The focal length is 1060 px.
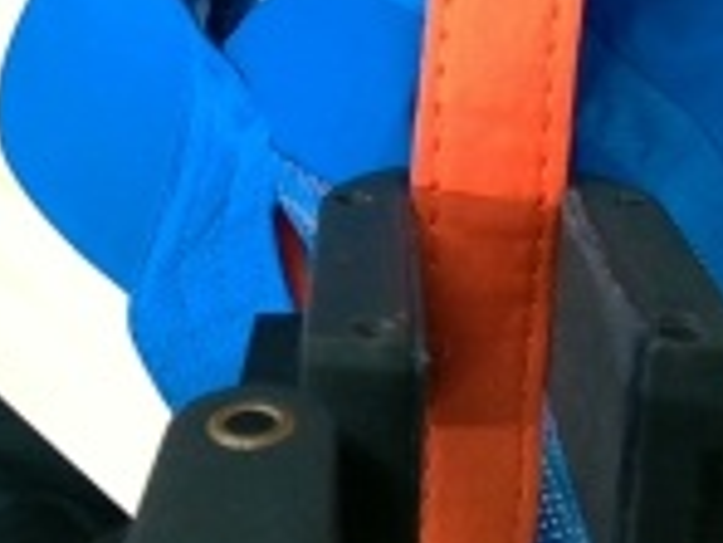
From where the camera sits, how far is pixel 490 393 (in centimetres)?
11.6

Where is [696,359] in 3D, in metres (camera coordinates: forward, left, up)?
(0.075, -0.024, -0.006)

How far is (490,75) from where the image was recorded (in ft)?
0.354

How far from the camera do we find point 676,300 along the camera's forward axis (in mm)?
81

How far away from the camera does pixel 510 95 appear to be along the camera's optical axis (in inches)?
4.25

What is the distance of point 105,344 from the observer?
26.0cm

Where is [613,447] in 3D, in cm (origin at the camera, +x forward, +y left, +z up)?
(8.2, -1.9, -1.3)

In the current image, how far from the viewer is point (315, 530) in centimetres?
6.2

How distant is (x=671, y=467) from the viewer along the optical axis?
3.06 inches

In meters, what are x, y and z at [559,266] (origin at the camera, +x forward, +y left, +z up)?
(0.104, -0.019, 0.001)

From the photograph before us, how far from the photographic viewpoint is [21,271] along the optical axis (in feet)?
0.931

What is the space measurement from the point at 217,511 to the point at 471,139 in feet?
0.186

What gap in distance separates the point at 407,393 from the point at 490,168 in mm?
39

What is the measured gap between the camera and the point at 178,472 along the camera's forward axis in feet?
0.223
